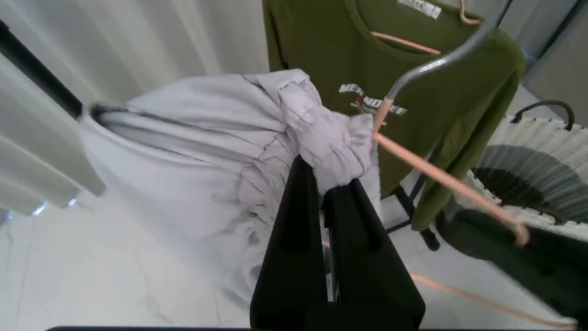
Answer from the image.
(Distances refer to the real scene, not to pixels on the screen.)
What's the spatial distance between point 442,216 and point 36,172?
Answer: 1.67 m
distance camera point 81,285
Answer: Roughly 1.24 m from the viewpoint.
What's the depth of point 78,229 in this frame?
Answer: Approximately 1.38 m.
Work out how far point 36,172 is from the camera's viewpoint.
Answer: Looks like 1.25 m.
